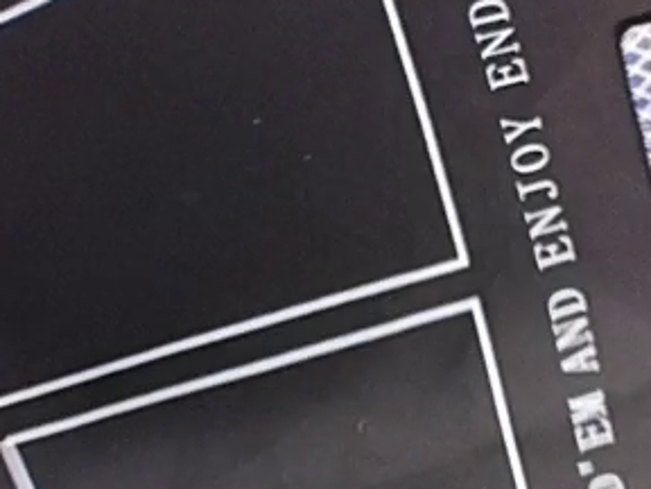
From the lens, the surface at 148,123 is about 13 cm away.
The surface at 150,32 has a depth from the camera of 13 cm.
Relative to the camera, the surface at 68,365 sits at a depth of 14 cm.
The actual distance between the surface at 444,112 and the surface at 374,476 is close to 7 cm.
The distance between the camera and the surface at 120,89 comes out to 13 cm.
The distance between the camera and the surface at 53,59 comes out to 13 cm.
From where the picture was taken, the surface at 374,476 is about 14 cm away.
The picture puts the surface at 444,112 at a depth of 13 cm.
